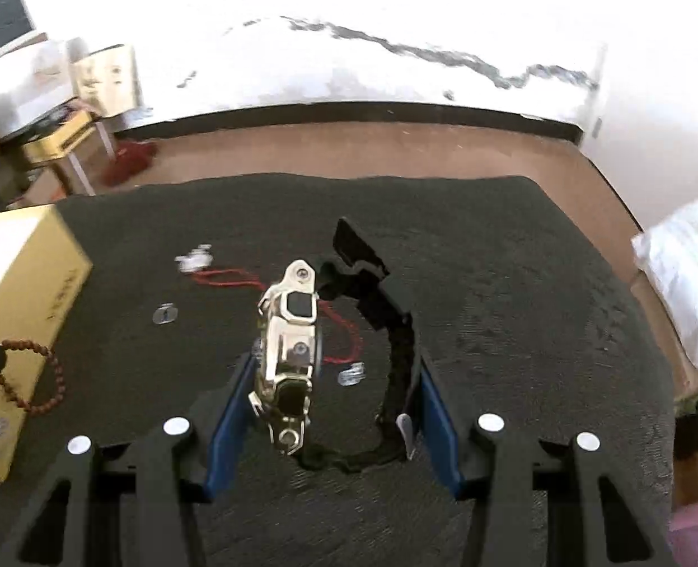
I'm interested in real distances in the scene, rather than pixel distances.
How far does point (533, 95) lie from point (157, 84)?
182.9 centimetres

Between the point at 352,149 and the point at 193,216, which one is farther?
the point at 352,149

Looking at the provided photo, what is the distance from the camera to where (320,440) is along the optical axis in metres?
0.243

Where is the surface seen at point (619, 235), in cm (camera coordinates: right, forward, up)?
(107.2, 103.2, 17.7)

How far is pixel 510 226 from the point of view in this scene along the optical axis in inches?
15.30

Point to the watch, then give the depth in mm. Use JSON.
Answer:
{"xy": [289, 350], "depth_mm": 84}

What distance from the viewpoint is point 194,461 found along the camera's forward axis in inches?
2.53

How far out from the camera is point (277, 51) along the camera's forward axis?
3.980ft

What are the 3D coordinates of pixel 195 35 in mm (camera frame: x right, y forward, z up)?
(-666, 1106, 1091)

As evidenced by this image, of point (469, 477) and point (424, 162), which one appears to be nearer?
point (469, 477)

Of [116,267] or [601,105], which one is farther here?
[601,105]

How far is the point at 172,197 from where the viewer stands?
0.437 metres

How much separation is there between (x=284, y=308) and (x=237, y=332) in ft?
0.769

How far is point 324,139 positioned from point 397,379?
145.5 centimetres

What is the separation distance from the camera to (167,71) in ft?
4.020

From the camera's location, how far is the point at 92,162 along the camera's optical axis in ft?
3.794

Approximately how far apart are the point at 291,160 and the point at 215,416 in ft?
4.407

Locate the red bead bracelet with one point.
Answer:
(34, 376)

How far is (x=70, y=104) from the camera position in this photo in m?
0.974
